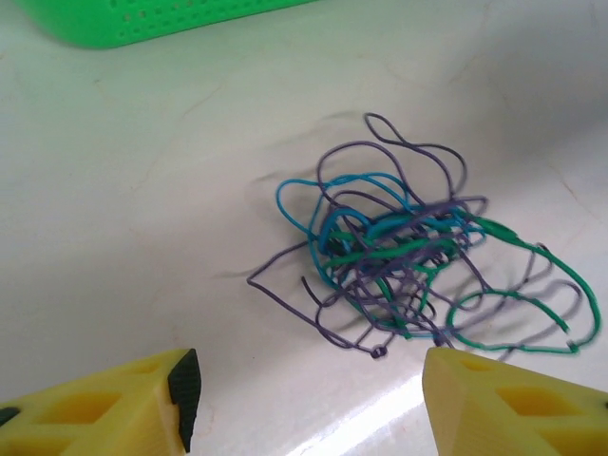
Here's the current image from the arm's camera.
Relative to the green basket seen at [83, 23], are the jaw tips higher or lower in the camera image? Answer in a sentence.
The jaw tips are lower in the camera image.

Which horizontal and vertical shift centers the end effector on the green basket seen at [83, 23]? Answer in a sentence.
In the wrist camera view, aligning the jaws with the green basket takes a move of 0.102 m to the left and 0.083 m up.

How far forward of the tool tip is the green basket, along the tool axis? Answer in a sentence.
The gripper's remaining advance to be level with the green basket is 0.120 m.

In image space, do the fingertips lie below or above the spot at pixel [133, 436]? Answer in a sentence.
In the picture, the fingertips are above the spot at pixel [133, 436].

